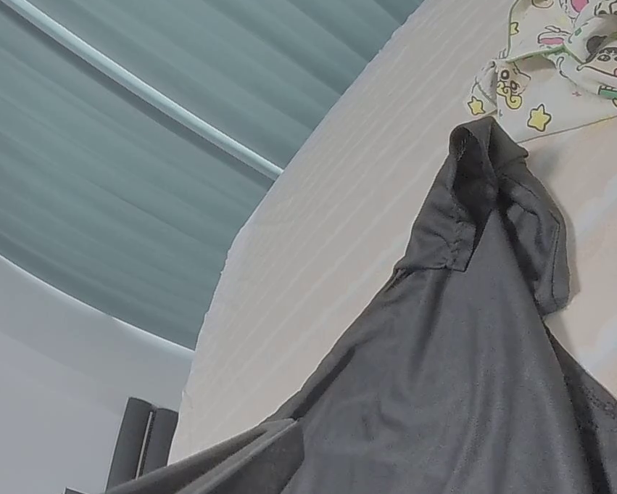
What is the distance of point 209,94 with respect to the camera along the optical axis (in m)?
1.627

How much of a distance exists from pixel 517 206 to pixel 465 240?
0.161 ft

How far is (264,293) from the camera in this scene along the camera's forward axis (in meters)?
0.816

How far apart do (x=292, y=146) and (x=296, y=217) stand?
0.960 metres

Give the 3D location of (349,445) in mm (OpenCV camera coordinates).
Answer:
(27, 173, 314)

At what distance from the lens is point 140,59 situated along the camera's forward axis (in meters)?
1.554

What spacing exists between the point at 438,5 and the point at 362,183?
0.593 meters

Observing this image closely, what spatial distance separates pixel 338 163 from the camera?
791mm

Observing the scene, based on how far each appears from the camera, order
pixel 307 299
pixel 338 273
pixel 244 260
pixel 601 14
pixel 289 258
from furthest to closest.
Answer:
pixel 244 260 → pixel 289 258 → pixel 307 299 → pixel 338 273 → pixel 601 14

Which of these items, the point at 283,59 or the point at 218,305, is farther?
the point at 283,59

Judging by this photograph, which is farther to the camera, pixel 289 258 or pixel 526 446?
pixel 289 258

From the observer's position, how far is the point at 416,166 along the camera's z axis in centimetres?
45.0

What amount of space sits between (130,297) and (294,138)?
1.540 metres

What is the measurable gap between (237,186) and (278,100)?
48.3 centimetres

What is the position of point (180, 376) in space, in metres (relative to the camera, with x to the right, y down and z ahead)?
(-0.913, 0.863, 2.647)

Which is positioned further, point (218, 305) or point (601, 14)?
point (218, 305)

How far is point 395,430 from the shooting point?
26.8cm

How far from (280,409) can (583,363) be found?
1.210ft

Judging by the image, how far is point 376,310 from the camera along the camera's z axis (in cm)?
36.0

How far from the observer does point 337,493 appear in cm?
30.2

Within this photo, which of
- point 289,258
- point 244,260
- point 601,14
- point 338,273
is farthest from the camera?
point 244,260

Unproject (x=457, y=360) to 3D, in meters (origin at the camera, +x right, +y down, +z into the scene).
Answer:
(0.097, 0.079, 0.238)

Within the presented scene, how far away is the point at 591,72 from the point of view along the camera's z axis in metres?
0.199
